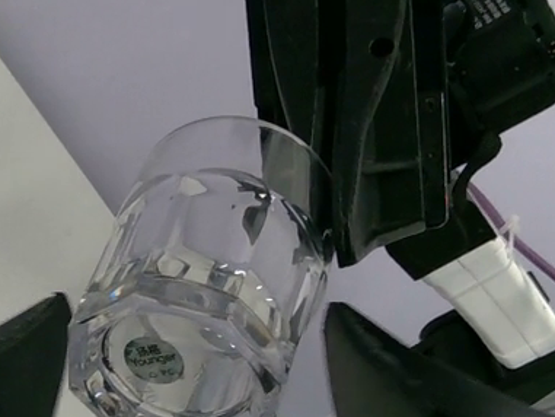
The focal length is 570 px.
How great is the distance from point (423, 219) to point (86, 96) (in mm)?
759

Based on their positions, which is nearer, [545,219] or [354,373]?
[354,373]

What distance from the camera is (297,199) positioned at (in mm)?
141

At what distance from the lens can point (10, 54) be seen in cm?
85.4

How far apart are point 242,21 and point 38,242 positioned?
408 mm

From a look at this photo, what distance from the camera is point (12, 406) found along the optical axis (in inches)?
4.10

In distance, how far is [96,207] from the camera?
822mm

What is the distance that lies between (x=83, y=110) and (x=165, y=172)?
0.787 metres

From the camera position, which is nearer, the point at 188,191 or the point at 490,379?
the point at 188,191

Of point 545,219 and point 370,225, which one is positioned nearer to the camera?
point 370,225

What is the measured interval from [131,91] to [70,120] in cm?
11.4

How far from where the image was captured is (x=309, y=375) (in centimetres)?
96.0

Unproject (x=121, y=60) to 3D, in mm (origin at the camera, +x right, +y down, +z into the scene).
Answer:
(-231, -219, 837)

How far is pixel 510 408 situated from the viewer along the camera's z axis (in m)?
0.083

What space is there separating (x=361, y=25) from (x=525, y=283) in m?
0.298

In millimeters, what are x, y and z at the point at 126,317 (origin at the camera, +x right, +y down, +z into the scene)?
(-29, 21, 108)

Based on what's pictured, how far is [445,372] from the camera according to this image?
0.099m

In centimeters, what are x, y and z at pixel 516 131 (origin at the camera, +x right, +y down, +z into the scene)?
(31.6, -10.1, 80.2)

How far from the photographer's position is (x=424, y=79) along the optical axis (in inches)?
8.66

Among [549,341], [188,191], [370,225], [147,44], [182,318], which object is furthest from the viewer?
[147,44]

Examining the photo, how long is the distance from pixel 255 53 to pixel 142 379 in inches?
5.77

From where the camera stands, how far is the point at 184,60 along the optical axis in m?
0.828

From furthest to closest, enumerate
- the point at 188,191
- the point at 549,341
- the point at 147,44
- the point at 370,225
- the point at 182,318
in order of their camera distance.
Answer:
1. the point at 147,44
2. the point at 549,341
3. the point at 370,225
4. the point at 188,191
5. the point at 182,318
